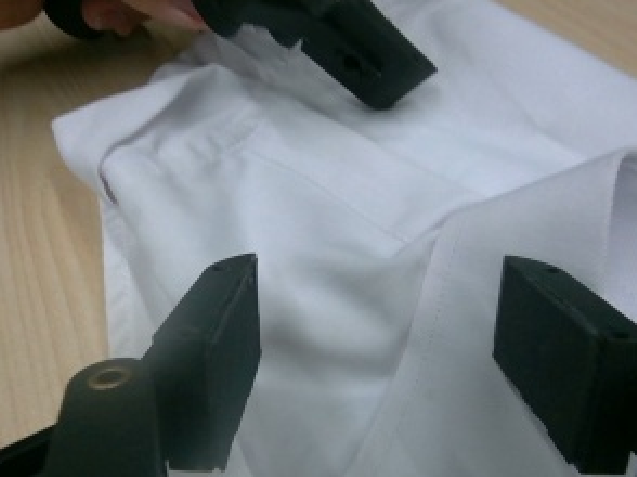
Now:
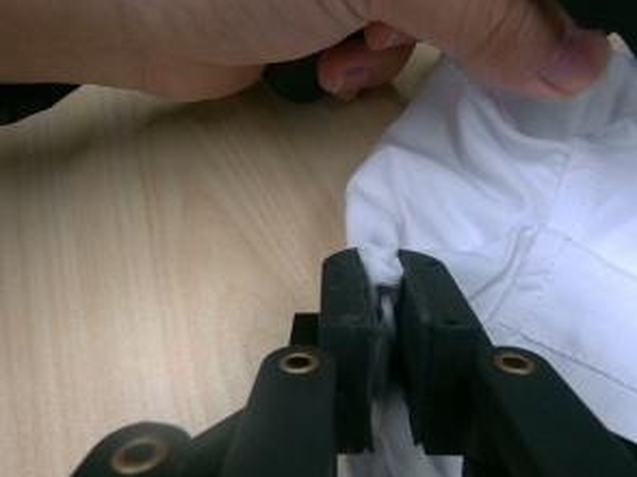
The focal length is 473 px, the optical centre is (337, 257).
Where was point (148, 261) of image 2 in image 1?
out of view
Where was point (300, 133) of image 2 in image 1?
[119, 63]
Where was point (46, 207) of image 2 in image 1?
out of view
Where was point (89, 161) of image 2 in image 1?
out of view
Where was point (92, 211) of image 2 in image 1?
out of view
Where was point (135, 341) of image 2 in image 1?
out of view
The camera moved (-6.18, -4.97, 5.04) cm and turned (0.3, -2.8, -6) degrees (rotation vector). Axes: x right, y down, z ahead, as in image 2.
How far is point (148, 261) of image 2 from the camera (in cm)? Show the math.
Same point in image 1: out of view, so can't triangulate
Estimated depth ≈ 12.9 cm
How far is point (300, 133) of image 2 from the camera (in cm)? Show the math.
Same point in image 1: (119, 63)
Lens distortion: small
Without the rotation = (119, 63) rotated by (-0.3, 2.8, 6) degrees = (167, 50)
Shift in x = 167 - 300 = -133 px
Pixels from centre = 167 - 337 = -170 px
Depth = (focal length * move right - pixels from centre * move ahead) / shift = (473 * (-6.18) - (-170) * 5.04) / (-133) = (-2923.14 - (-856.8)) / (-133) = -2066.34 / (-133) = 15.5 cm
